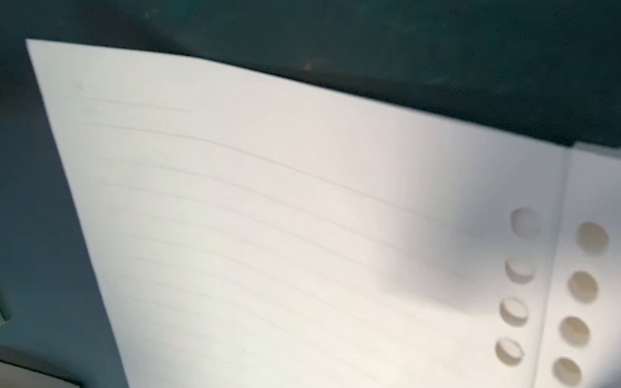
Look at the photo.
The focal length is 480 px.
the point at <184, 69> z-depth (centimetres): 13.3
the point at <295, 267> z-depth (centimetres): 12.9
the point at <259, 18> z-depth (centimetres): 11.4
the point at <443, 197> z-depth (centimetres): 9.3
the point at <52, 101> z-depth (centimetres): 17.9
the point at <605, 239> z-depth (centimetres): 7.3
